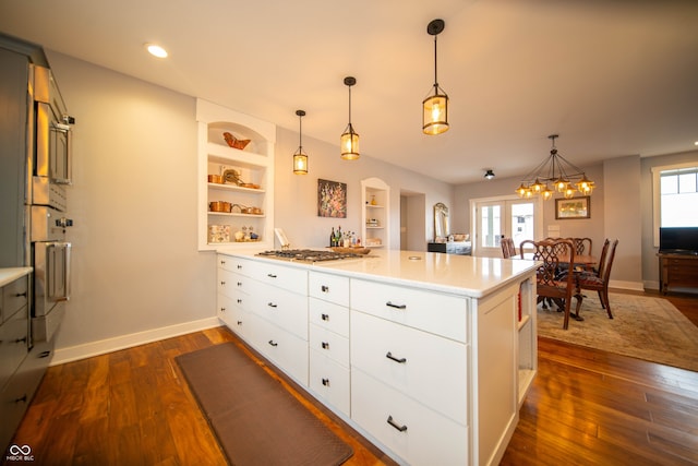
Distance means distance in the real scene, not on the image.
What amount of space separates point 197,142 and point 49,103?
47.1 inches

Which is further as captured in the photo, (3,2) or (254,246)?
(254,246)

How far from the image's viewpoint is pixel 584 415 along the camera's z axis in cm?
149

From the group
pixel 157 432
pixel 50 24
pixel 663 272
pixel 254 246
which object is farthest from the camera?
pixel 663 272

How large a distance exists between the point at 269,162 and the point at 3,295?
251 centimetres

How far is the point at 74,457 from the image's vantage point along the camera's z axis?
47.6 inches

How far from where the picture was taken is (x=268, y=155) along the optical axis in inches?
129

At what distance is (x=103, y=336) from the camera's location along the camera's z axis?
2.24m

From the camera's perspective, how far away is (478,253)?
7168 millimetres

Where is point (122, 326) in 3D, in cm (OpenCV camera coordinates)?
(-212, 88, 234)

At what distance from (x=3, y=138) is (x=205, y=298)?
1944mm

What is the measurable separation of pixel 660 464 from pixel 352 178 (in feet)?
13.3

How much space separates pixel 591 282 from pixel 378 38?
371 cm

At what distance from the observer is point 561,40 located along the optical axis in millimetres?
1860

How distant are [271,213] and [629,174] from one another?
648cm

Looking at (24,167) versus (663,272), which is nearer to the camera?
(24,167)

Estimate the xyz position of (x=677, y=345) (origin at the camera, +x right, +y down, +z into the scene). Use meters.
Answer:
(3.10, 1.06, 2.35)

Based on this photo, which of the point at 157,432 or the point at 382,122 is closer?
the point at 157,432

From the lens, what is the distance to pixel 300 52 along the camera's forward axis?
203cm

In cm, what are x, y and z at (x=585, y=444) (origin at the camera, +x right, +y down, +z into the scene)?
(122, 109, 129)

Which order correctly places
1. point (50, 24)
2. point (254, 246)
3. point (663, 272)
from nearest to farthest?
point (50, 24)
point (254, 246)
point (663, 272)

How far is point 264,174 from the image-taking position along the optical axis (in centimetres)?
330

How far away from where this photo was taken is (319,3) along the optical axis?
1595mm
